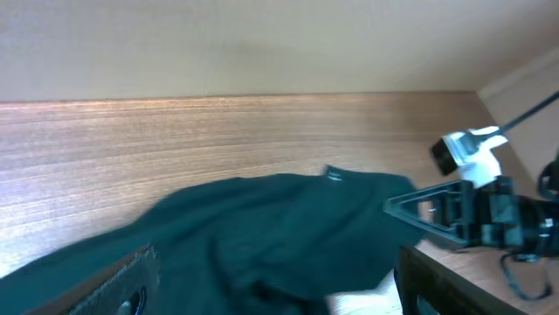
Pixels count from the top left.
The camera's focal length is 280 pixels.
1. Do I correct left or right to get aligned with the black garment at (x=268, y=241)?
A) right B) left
B) left
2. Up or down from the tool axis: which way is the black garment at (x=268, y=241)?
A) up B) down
B) down
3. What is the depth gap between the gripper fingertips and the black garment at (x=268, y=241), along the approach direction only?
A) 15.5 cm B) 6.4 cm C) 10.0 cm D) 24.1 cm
D) 24.1 cm
